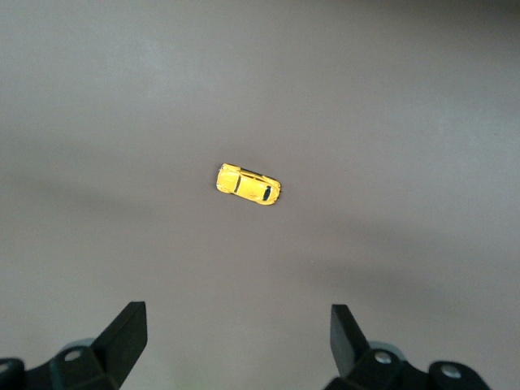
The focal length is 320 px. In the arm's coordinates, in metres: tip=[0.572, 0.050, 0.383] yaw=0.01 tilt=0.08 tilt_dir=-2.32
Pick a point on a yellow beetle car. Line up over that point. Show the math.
Yellow beetle car: at (252, 186)
Spot straight below the gripper: (265, 195)
Offset right in the image ≈ -0.021 m
Offset up in the image ≈ 0.014 m
Image right, in the arm's axes = (cos(yaw), sin(yaw)) = (cos(0.01), sin(0.01)) = (1.000, 0.010)
Image up, in the arm's axes = (-sin(yaw), cos(yaw)) = (-0.010, 1.000)
Move = offset right × image right + offset up × image up = -0.021 × (1.000, 0.010) + 0.014 × (-0.010, 1.000) = (-0.021, 0.014) m
New position = tip + move = (0.572, 0.050) + (-0.021, 0.014) = (0.551, 0.064) m
Distance to move = √((-0.021)² + 0.014²) = 0.025 m
Lined up before moving (within 0.02 m)? 0.025 ≥ 0.02, so no
